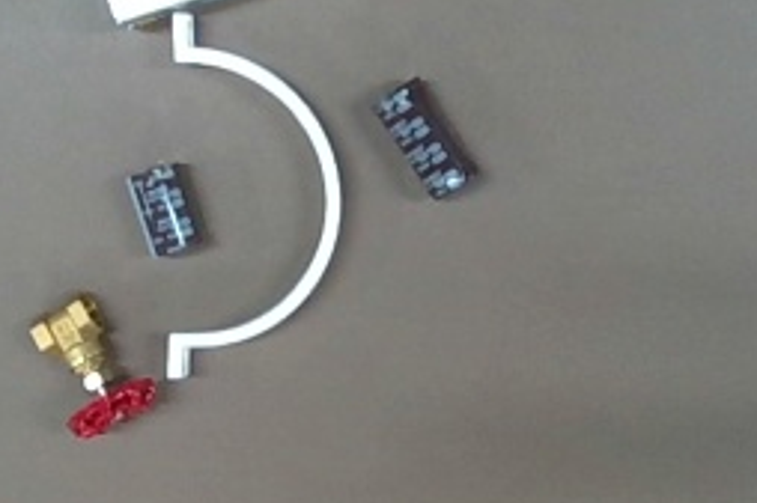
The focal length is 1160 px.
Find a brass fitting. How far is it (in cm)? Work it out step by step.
Pixel: (70, 331)
Edge pixels: (54, 313), (111, 370)
Size in pixels = sqrt((111 - 54)^2 + (370 - 313)^2) = 81 px
Actual size: about 4.5 cm
Distance = focal length * actual size / size in pixels = 1160 * 4.5 / 81 = 64.4 cm
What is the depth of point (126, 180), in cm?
64.5
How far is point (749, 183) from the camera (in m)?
0.630
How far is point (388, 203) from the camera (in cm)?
64.0
